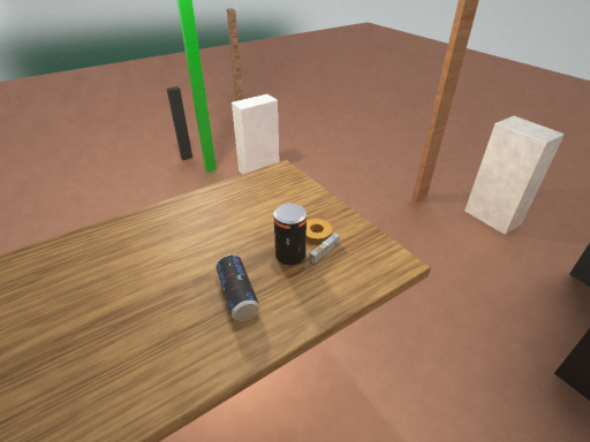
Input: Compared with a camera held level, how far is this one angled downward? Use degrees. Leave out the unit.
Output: 39
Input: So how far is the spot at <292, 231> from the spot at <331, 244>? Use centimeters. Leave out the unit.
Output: 12.9
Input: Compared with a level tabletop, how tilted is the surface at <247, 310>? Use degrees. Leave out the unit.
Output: 88
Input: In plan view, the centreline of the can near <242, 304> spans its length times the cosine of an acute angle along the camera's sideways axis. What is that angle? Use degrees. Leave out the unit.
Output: 68
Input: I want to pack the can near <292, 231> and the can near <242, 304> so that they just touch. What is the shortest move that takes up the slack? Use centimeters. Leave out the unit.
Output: 7.6
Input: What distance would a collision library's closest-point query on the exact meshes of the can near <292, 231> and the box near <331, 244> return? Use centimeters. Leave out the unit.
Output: 1.0
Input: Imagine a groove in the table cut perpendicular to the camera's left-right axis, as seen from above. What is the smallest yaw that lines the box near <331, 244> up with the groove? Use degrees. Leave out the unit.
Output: 41
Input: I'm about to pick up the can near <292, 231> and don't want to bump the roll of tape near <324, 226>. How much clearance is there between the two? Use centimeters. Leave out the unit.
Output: 2.5
